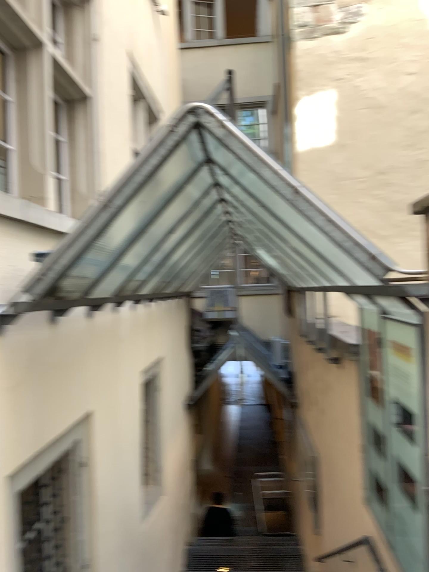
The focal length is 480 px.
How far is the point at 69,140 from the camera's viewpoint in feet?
11.9

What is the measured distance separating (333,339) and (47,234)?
221 cm

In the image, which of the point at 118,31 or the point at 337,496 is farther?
the point at 118,31

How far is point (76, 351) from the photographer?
123 inches

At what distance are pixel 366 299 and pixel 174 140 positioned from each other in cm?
126

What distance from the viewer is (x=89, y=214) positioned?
2.19 meters

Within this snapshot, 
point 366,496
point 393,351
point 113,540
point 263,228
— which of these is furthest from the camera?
point 113,540

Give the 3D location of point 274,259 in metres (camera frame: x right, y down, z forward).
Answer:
(0.46, -0.20, 3.74)

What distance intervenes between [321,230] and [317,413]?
280 cm

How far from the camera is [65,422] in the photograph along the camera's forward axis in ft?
9.50

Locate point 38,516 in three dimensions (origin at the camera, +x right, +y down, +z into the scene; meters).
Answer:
(-1.13, 1.48, 3.06)

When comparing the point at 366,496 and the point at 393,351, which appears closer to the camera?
the point at 393,351

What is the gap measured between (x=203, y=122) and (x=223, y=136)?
104 millimetres

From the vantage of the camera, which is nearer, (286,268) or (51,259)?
(51,259)

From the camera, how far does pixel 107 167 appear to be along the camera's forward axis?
396cm

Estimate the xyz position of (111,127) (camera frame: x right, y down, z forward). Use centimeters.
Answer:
(-89, -134, 409)

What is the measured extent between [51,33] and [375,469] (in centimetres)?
342

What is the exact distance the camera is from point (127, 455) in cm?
393

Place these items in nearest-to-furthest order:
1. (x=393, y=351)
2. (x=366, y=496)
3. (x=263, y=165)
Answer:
1. (x=263, y=165)
2. (x=393, y=351)
3. (x=366, y=496)

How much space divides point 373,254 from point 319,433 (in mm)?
2717

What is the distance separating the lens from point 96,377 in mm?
3516

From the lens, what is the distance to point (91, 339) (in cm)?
344

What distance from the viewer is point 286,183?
2.03 m
